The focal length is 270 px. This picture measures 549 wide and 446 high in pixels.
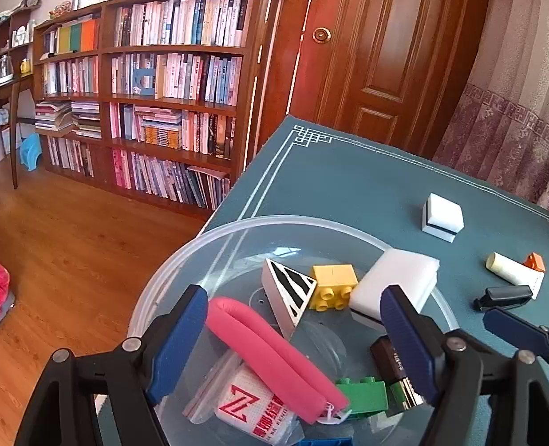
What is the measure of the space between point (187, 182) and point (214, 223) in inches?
44.09

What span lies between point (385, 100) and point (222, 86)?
687 millimetres

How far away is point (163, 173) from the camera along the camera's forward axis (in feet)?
4.292

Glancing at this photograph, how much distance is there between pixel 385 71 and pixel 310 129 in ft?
2.363

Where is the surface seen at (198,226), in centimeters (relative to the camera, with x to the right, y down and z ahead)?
(-37.7, 1.9, 131.8)

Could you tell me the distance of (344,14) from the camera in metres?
0.818

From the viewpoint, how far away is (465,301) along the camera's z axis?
0.721ft

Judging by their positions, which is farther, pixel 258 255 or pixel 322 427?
pixel 258 255

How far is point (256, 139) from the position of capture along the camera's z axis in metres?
1.198

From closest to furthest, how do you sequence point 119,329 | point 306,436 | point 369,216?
point 306,436 < point 369,216 < point 119,329

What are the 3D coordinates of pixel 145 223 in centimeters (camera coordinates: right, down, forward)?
(-65.3, 0.3, 127.4)

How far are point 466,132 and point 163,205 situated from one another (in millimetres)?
1414

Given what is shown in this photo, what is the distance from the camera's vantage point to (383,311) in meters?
0.106

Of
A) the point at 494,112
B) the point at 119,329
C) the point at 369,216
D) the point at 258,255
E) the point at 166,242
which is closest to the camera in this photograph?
the point at 258,255

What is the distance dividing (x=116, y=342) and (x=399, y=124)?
4.651 ft

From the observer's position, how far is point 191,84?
1.026m

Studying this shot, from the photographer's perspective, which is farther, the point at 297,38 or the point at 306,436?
the point at 297,38

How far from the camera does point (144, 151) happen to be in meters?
1.220

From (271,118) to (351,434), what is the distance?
1219 mm

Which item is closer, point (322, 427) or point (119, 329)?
point (322, 427)

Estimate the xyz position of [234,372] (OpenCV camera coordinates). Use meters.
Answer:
(-0.022, 0.079, 0.128)

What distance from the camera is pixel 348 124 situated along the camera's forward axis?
1.094 meters

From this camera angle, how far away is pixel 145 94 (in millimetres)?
1080
